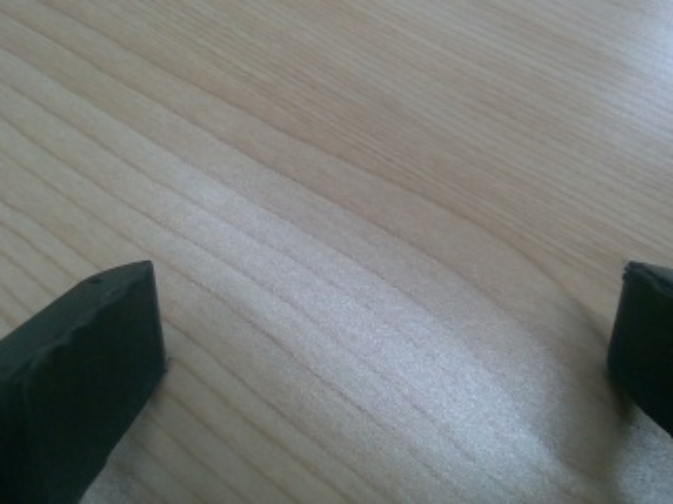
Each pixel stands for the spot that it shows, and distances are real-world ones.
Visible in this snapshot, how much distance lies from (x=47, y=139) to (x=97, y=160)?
0.056ft

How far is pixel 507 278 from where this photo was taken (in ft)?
0.34

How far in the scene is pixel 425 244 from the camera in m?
0.11

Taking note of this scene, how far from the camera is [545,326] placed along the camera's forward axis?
99 mm

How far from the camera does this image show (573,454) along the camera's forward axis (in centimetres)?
8.8

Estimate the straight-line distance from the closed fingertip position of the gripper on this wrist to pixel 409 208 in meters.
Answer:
0.02

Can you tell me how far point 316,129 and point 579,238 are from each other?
0.07m

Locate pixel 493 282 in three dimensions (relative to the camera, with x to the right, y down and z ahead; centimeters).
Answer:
(3.6, 0.7, 10.4)

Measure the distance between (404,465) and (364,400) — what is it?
1.4cm

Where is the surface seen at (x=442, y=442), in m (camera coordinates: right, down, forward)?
(0.021, 0.037, 0.089)

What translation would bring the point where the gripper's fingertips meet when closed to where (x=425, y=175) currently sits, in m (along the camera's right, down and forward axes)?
(0.012, -0.026, 0.005)

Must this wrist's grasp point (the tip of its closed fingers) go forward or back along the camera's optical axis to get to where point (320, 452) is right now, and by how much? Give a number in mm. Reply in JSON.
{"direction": "back", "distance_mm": 23}

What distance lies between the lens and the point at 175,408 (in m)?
0.09

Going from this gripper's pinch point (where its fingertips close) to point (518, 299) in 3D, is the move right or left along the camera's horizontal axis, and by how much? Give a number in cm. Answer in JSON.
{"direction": "right", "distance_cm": 3.0}

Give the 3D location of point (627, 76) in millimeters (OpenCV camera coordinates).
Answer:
(85, -52, 131)

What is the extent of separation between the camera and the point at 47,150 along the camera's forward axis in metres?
0.12

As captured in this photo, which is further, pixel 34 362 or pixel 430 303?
pixel 430 303

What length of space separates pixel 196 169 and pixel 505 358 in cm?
8.7

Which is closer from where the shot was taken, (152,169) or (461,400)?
(461,400)

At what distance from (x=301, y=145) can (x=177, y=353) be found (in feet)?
0.20

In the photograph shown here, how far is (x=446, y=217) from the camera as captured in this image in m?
0.11

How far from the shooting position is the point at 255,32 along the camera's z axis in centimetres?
14.2

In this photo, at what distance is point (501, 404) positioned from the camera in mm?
92

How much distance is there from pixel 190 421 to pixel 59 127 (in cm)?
9.0

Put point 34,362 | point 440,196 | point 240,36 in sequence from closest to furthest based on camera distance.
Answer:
point 34,362
point 440,196
point 240,36

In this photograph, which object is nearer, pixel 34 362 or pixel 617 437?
pixel 34 362

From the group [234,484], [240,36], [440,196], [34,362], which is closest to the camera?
[34,362]
